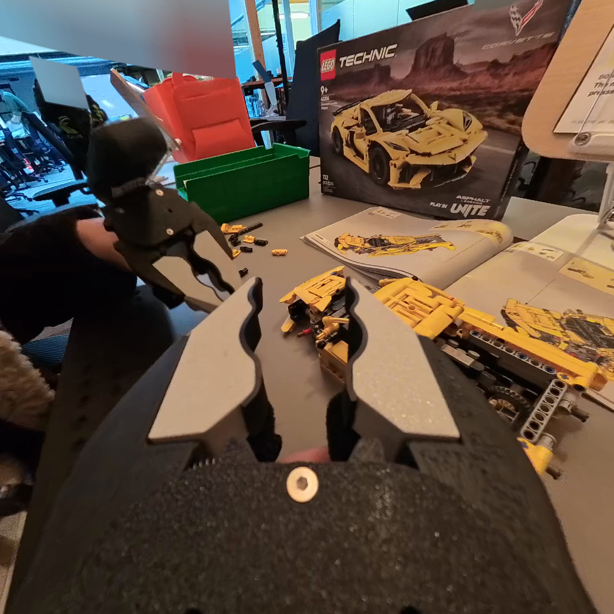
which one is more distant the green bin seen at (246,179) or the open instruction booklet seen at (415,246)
Farther: the green bin
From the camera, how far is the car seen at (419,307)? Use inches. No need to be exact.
The camera is 8 in from the car seen at (419,307).
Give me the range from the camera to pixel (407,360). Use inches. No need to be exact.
Roughly 3 in.
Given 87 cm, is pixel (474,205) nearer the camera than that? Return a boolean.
True
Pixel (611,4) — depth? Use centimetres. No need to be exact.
It's about 25 cm away.
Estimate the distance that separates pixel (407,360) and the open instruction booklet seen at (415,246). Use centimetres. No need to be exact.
About 32 cm.
